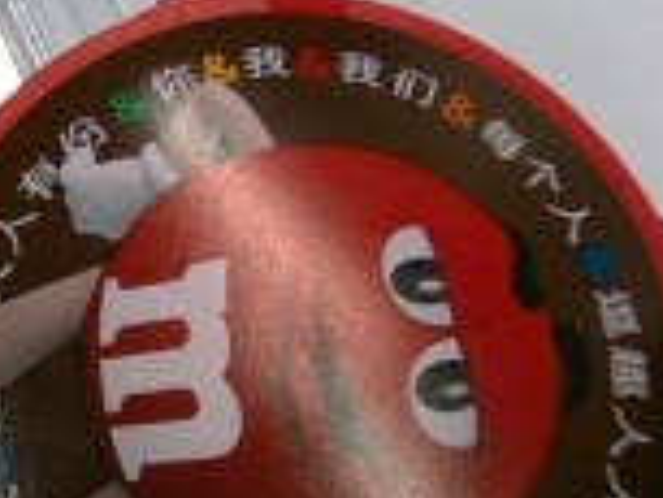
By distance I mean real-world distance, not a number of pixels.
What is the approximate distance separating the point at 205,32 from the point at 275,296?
0.022m

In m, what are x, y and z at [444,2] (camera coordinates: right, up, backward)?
(0.038, 0.086, -0.334)

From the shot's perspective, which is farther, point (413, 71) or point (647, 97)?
point (647, 97)

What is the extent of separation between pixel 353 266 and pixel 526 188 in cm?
1.5

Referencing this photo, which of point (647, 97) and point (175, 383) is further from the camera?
point (647, 97)

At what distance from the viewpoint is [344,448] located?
0.074 metres

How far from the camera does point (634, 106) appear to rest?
1.110 ft

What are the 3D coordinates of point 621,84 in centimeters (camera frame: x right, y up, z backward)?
(9.7, 5.7, -34.0)

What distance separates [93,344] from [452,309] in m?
0.028

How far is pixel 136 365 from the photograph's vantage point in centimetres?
7.2

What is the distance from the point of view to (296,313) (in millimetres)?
75

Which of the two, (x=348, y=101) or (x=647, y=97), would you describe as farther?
(x=647, y=97)

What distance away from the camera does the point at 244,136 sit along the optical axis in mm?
76

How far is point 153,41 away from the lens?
0.074m

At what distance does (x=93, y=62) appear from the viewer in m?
0.073

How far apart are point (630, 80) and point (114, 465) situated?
0.305m

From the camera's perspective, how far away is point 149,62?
0.244 feet

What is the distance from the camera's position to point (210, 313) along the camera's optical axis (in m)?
0.073

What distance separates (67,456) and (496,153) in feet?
0.136

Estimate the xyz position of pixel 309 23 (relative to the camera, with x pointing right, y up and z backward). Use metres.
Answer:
(-0.002, 0.018, -0.077)
